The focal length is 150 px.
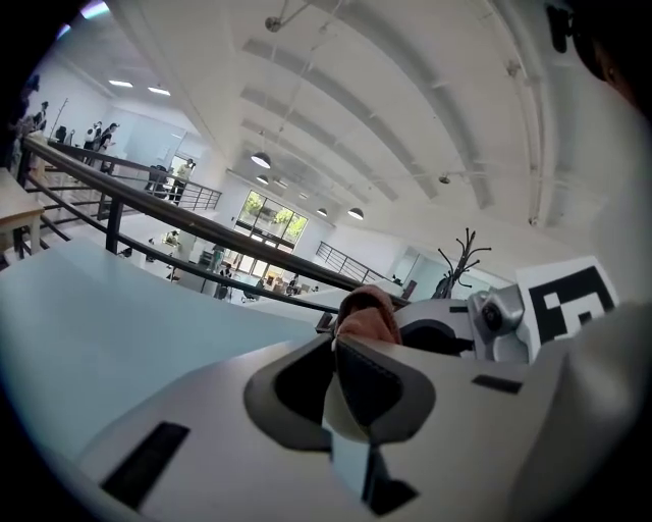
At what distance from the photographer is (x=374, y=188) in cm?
469.0

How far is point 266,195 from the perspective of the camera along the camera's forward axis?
6384 millimetres

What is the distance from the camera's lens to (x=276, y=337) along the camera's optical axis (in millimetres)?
539

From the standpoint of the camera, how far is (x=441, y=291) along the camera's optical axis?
2.991 ft

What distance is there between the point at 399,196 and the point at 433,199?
1.149m

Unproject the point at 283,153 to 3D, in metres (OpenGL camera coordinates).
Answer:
(-1.598, 3.798, -4.737)

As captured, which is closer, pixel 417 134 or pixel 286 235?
pixel 417 134

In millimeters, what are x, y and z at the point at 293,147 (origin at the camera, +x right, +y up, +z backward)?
(-1121, 3649, -4275)

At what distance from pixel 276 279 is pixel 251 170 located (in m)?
5.056

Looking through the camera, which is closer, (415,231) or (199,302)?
(199,302)

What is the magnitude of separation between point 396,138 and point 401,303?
3268 millimetres

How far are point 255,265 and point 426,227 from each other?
7.196 metres

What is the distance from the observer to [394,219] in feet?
15.830

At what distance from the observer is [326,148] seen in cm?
377.3

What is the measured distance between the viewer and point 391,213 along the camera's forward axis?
4.983 m

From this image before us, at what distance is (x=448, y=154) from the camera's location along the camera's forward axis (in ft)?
6.739

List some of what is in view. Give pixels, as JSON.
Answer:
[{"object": "cloth", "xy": [369, 315]}]

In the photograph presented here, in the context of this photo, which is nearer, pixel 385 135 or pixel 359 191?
pixel 385 135
